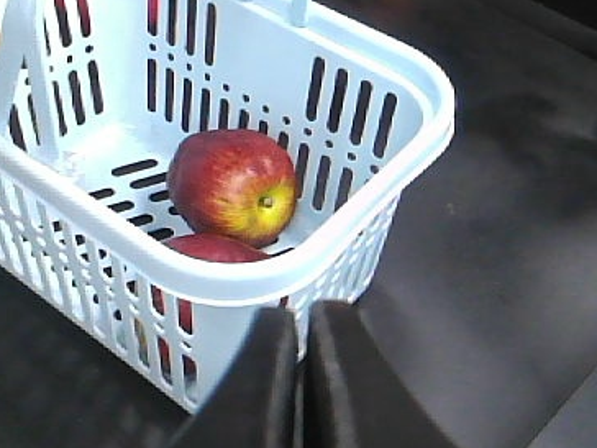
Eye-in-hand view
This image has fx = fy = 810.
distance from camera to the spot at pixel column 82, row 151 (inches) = 22.5
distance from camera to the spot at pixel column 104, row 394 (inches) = 17.9
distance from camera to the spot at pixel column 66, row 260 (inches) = 16.5
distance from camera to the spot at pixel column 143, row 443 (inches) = 17.3
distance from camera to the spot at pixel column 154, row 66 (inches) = 21.9
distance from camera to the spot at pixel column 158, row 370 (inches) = 17.0
